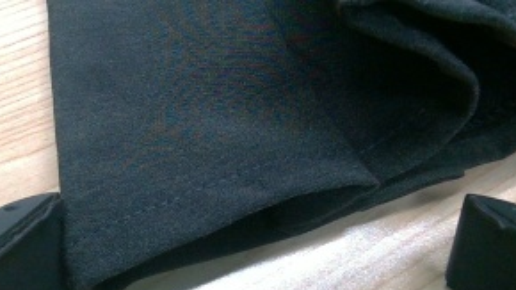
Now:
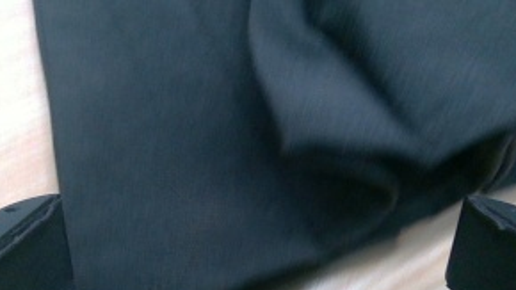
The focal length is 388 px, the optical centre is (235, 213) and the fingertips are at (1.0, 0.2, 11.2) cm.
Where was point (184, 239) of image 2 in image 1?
[204, 152]
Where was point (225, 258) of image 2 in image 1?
[256, 173]
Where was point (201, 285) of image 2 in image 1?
[225, 200]
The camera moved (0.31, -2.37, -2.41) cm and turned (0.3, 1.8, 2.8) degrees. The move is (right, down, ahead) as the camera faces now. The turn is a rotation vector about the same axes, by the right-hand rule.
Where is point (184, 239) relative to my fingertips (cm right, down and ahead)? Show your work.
Match in image 1: (204, 152)
Lens distortion: small
With the camera's turn undone = (204, 152) rotated by (-0.3, -1.8, -2.8) degrees = (189, 156)
Parallax in y = 156 - 239 = -83 px
Pixels from centre = 156 - 213 = -57 px
Depth = (focal length * move down - pixels from centre * move ahead) / parallax = (388 * (-2.37) - (-57) * (-2.41)) / (-83) = (-919.56 - 137.37) / (-83) = -1056.93 / (-83) = 12.7 cm
Right of the camera = (x - centre x) * depth / focal length = (184 - 235) * 12.7 / 388 = -1.7 cm
Down from the camera = (y - centre y) * depth / focal length = (239 - 213) * 12.7 / 388 = 0.9 cm
From the fingertips = (right, down, depth) - fingertips = (-1.7, 0.9, 12.7) - (1.0, 0.2, 11.2) = (-2.7, 0.7, 1.5) cm
Would closing now pinch that exact spot? maybe
